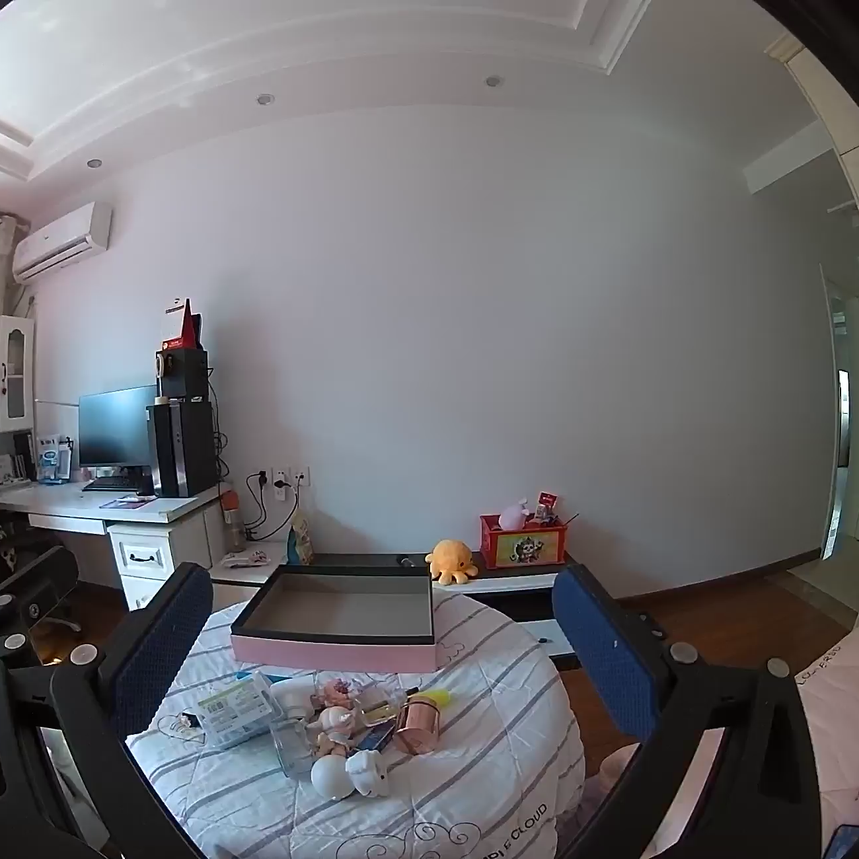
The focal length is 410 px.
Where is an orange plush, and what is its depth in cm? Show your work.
Pixel: (451, 559)
Endpoints: (442, 540), (458, 583)
Apparent span = √((458 − 442)² + (583 − 540)²) = 46 px
Physical span ≈ 17.2 cm
Distance from the camera = focal length × physical span ÷ apparent span = 410 × 17.2 ÷ 46 = 153.3 cm
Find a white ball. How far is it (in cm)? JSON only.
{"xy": [330, 780], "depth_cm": 27.6}
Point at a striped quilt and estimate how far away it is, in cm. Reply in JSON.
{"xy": [506, 768], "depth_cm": 29.7}
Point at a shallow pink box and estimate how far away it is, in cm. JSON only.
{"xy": [337, 618], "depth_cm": 63.3}
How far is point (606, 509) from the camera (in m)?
1.681
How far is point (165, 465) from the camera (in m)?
1.439
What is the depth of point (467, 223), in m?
1.609
